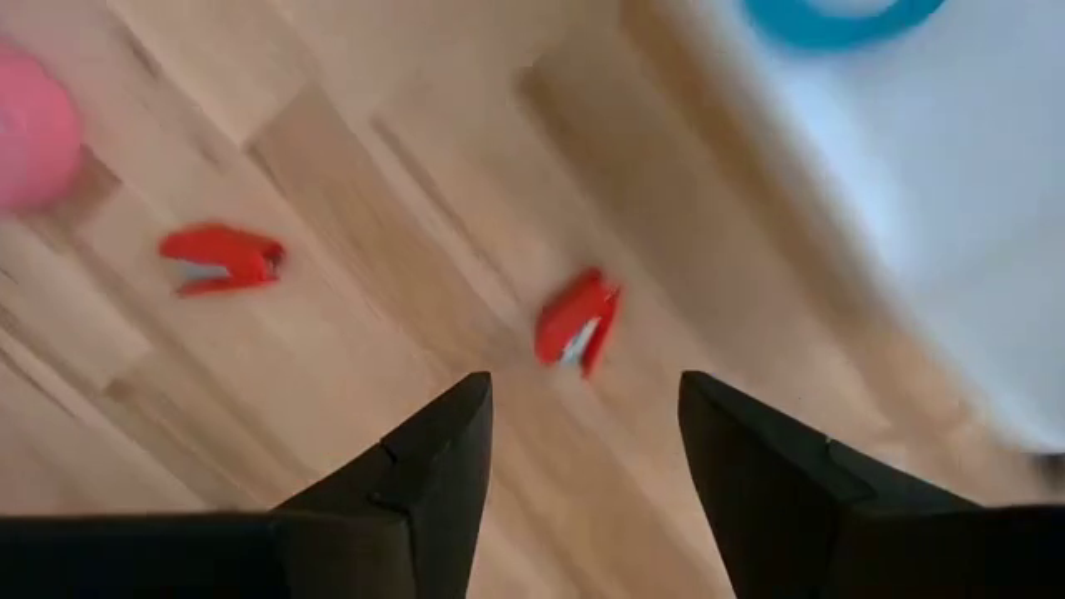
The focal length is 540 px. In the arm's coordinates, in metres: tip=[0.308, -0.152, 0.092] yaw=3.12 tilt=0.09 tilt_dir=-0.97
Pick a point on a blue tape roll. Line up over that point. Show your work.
Blue tape roll: at (811, 30)
Spot straight below the gripper: (582, 274)
Gap right in the picture ≈ 0.074 m
Gap up in the picture ≈ 0.086 m
Picture right, in the arm's axes = (cos(yaw), sin(yaw)) = (cos(3.12), sin(3.12)) = (-1.000, 0.022)
Picture up, in the arm's axes = (-sin(yaw), cos(yaw)) = (-0.022, -1.000)
Move = gap right * picture right + gap up * picture up = 0.074 * (-1.000, 0.022) + 0.086 * (-0.022, -1.000) = (-0.076, -0.084) m
Target = tip + move = (0.308, -0.152) + (-0.076, -0.084) = (0.232, -0.236) m
Distance to move = sqrt((-0.076)^2 + (-0.084)^2) = 0.113 m
Lined up before the move (within 0.02 m)? 0.113 >= 0.02, so no
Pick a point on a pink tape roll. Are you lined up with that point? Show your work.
Pink tape roll: at (39, 115)
Spot straight below the gripper: (582, 274)
Gap right in the picture ≈ -0.183 m
Gap up in the picture ≈ 0.057 m
Picture right, in the arm's axes = (cos(yaw), sin(yaw)) = (cos(3.12), sin(3.12)) = (-1.000, 0.022)
Picture up, in the arm's axes = (-sin(yaw), cos(yaw)) = (-0.022, -1.000)
Move = gap right * picture right + gap up * picture up = -0.183 * (-1.000, 0.022) + 0.057 * (-0.022, -1.000) = (0.182, -0.061) m
Target = tip + move = (0.308, -0.152) + (0.182, -0.061) = (0.490, -0.213) m
Distance to move = sqrt(0.182^2 + (-0.061)^2) = 0.192 m
Lined up (within 0.02 m)? 0.192 >= 0.02, so no
